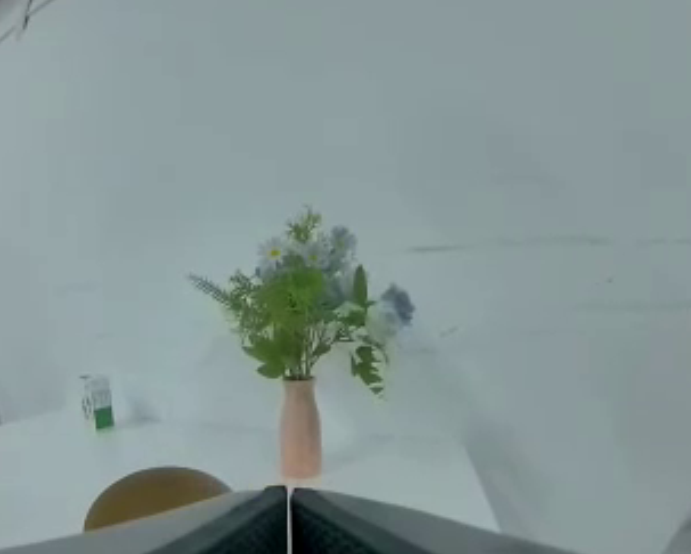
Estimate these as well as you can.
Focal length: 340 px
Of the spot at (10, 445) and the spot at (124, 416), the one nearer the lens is the spot at (10, 445).
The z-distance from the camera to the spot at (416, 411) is 52.2 centimetres.
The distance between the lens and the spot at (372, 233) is 55.9 centimetres.
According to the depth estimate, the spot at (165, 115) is 65.3 centimetres from the camera.
